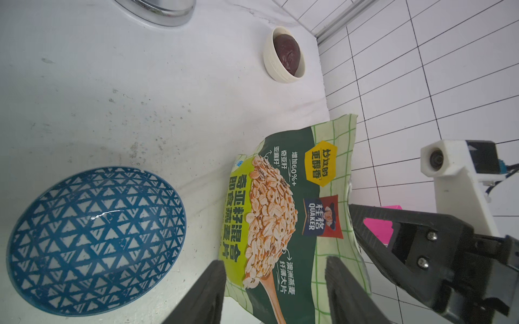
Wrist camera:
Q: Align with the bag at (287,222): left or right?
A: right
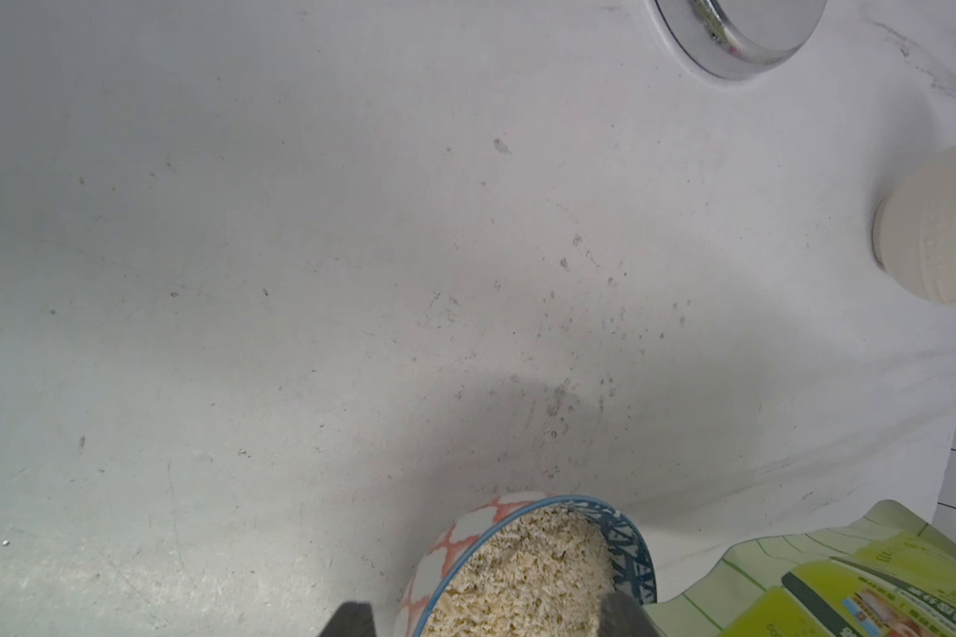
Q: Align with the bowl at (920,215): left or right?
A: right
